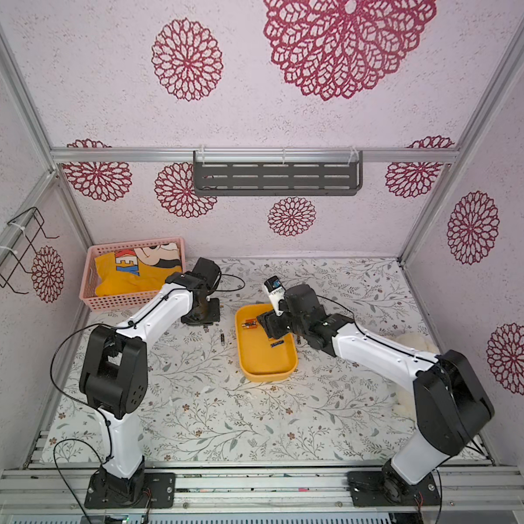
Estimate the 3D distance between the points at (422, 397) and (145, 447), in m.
0.653
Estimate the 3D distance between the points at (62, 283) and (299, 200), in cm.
83.5
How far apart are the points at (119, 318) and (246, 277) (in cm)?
45.9
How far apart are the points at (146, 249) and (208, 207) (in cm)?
27.7
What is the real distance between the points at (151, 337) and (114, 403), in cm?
11.7
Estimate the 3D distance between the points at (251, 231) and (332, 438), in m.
0.731
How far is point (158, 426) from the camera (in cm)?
85.2
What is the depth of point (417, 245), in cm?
119.7
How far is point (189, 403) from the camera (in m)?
0.896
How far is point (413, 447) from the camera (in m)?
0.581
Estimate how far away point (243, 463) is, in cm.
81.2
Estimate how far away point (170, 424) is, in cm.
85.5
